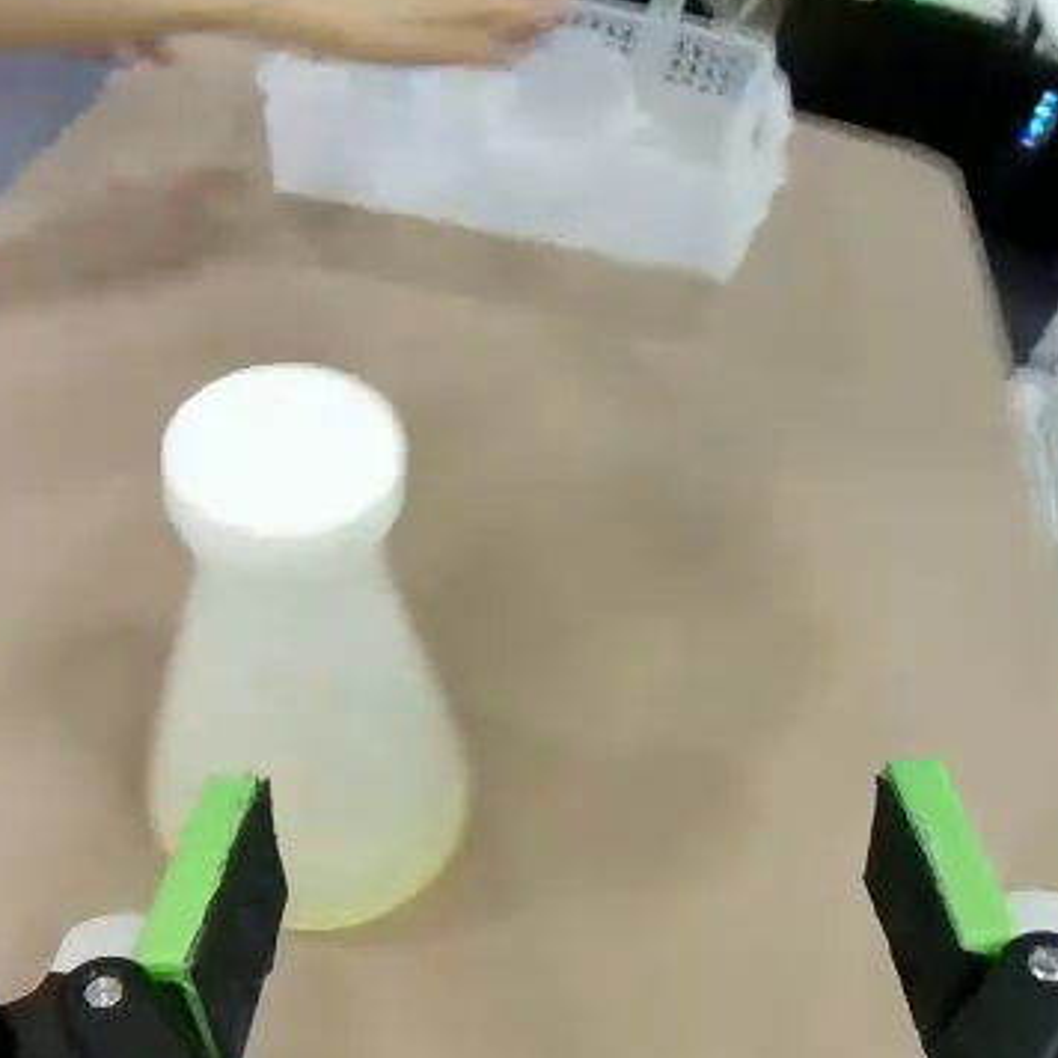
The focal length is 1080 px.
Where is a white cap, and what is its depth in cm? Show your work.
Position in the image: (280, 459)
Endpoints: (161, 465), (402, 465)
Span in pixels = 402 - 161 = 241 px
Real span ~ 5.1 cm
Distance from the camera = focal length * real span / span in pixels = 1080 * 5.1 / 241 = 22.9 cm
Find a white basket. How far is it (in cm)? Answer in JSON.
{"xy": [646, 176], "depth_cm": 54.4}
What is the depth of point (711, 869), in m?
0.348
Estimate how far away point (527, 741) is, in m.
0.372
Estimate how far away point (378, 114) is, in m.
0.531
